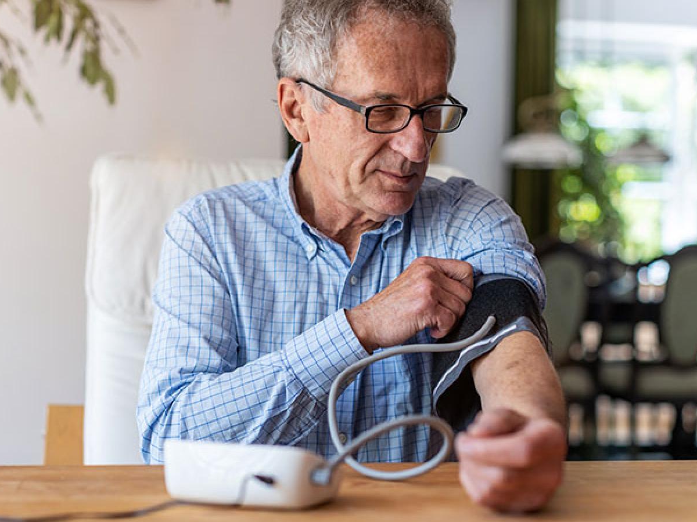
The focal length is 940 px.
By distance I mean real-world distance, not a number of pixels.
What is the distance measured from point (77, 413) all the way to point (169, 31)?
37.5 inches

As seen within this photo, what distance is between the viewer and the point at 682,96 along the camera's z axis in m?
6.29

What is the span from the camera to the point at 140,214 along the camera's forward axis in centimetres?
155

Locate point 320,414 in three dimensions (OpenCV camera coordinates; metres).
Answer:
(-0.03, 0.18, 1.11)

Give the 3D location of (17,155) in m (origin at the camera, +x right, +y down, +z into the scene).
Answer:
(-0.73, -0.23, 2.04)

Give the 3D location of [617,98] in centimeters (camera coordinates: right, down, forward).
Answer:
(176, -107, 620)

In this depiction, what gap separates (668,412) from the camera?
19.0 feet

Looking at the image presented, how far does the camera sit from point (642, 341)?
6.15 metres

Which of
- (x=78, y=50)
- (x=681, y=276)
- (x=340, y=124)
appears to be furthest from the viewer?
(x=681, y=276)

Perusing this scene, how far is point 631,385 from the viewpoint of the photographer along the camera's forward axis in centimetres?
352

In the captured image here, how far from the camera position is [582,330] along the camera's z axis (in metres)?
3.63

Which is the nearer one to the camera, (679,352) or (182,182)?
(182,182)

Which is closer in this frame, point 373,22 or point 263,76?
point 373,22

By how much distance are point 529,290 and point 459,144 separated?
15.9 ft

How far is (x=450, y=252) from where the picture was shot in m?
1.27

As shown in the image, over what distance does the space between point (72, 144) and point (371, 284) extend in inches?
42.6

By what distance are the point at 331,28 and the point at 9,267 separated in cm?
118

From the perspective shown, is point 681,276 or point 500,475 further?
point 681,276

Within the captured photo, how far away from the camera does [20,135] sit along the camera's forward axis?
2.04 metres

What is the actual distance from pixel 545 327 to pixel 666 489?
1.09 feet

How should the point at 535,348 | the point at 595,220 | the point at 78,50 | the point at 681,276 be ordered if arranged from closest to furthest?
the point at 535,348, the point at 78,50, the point at 681,276, the point at 595,220

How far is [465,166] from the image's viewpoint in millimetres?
5881

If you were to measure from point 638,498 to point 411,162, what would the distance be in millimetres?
539
